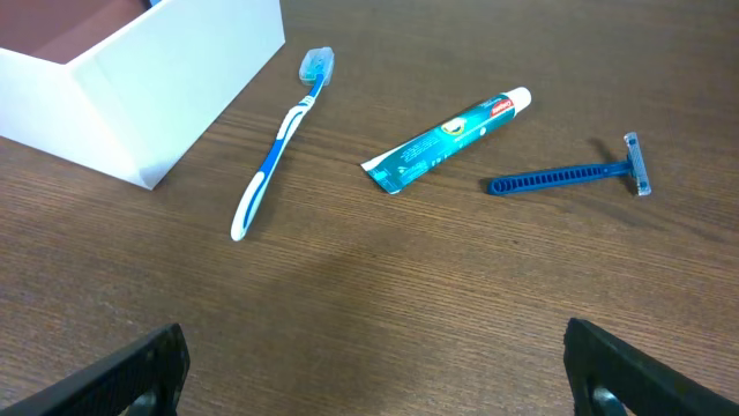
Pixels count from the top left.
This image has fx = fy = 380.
Can you confirm the jaws are lined up with the toothbrush at x=316, y=67 to within 40 millimeters? (yes/no)
no

